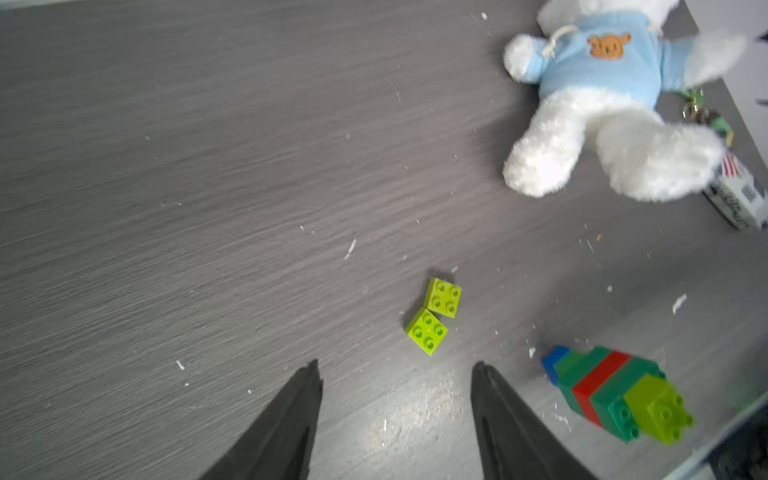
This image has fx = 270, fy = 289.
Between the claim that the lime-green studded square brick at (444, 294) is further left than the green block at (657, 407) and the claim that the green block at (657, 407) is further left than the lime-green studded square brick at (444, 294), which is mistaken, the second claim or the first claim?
the second claim

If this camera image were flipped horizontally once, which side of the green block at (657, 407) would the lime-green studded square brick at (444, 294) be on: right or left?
right

